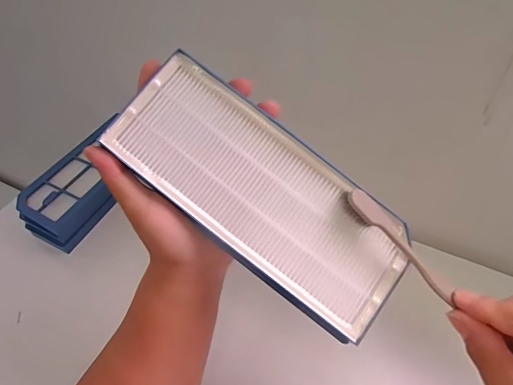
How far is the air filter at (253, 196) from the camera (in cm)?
26.0
